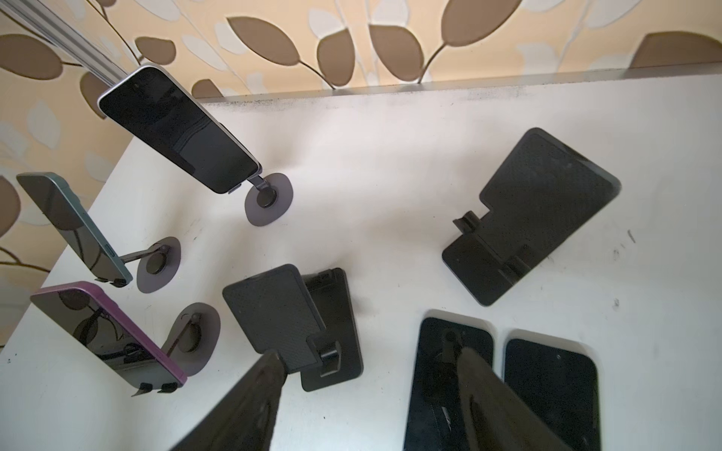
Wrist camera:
Question: Was the camera aimed too far right to have the purple-edged phone centred?
Answer: yes

Question: Does hugging the left side of the frame give less or more clearance from the purple-edged phone than hugging the right side?
Answer: less

